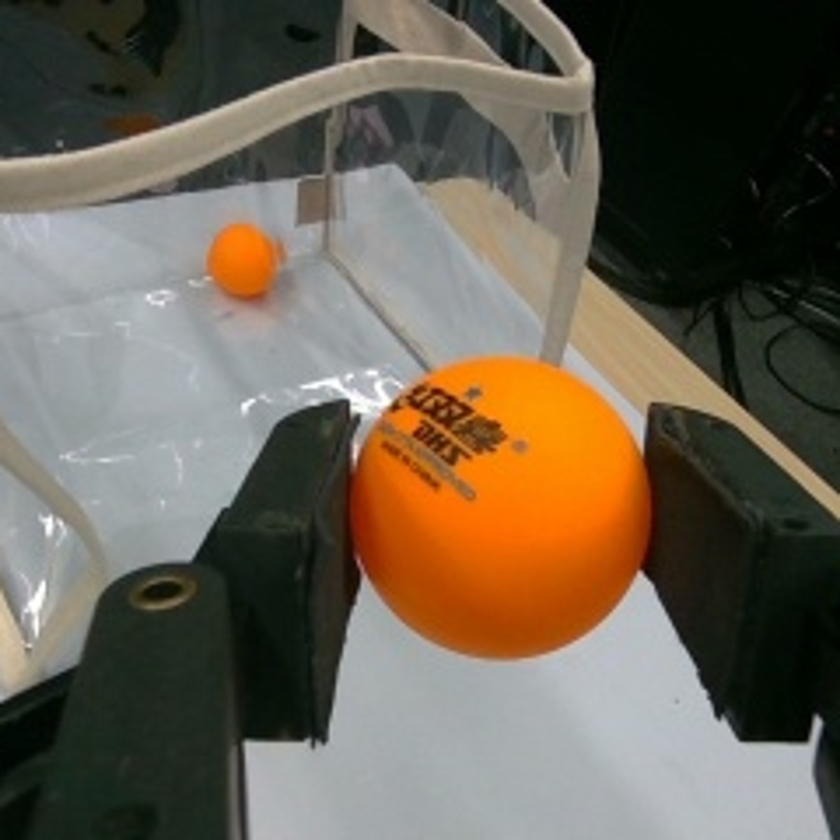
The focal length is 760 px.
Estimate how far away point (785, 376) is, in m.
1.565
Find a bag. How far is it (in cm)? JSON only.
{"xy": [26, 190], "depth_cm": 14.5}
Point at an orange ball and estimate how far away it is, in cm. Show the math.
Position in the image: (243, 257)
Edge pixels: (224, 290), (263, 231)
Apparent size = √((263 - 224)² + (290 - 231)²) = 71 px
Real size ≈ 3.9 cm
Depth = focal length × real size / apparent size = 760 × 3.9 / 71 = 41.7 cm
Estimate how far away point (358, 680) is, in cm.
29.8
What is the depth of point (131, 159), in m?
0.158
